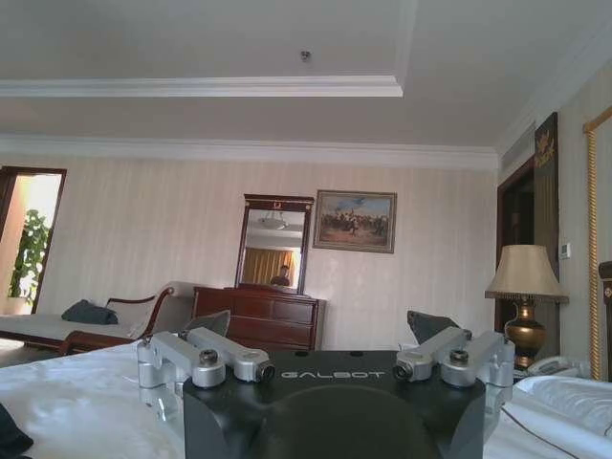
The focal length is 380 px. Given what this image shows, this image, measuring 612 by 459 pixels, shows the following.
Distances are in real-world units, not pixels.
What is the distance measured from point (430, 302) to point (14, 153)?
193.70 inches

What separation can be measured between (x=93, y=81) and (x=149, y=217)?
4.563 ft

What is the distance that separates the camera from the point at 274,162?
3851mm

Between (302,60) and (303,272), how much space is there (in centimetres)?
184.0

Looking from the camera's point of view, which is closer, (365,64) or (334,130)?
(365,64)

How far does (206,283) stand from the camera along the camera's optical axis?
374.6 centimetres

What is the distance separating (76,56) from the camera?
288.7 cm

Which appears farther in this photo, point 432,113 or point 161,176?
point 161,176

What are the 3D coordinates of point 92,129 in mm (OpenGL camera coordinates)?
(-2244, 1093, -3992)

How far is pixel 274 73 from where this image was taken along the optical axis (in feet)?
9.39

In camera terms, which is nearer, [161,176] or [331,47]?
[331,47]

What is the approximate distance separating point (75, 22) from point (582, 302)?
350.7 centimetres

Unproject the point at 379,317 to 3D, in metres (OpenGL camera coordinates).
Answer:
(0.700, -0.783, -3.389)

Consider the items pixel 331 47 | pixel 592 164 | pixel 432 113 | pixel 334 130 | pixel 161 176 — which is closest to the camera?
pixel 592 164

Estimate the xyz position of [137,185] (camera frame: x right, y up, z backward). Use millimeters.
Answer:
(-1794, 507, -4078)

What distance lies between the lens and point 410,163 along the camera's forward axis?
359.3 cm

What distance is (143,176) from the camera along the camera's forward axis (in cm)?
408.5

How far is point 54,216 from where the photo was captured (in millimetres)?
4161

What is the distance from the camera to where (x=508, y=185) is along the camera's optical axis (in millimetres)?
3074

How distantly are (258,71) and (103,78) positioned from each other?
1396mm

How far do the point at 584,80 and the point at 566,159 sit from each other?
0.43 metres

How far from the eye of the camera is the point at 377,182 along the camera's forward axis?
11.874 ft

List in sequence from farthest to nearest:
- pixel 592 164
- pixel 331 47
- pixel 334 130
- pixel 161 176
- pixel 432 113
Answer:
1. pixel 161 176
2. pixel 334 130
3. pixel 432 113
4. pixel 331 47
5. pixel 592 164
